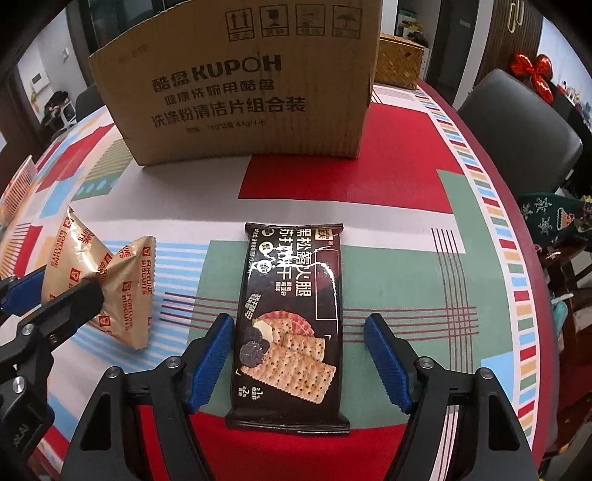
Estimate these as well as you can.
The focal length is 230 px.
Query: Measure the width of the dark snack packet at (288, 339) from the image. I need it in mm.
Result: around 52 millimeters
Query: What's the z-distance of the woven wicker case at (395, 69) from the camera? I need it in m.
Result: around 0.265 meters
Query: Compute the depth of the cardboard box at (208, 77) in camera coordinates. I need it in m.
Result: around 0.114 meters
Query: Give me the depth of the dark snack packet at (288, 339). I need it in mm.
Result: around 103 millimeters
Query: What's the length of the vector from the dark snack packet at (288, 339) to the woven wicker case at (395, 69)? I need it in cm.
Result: around 42.5 centimeters
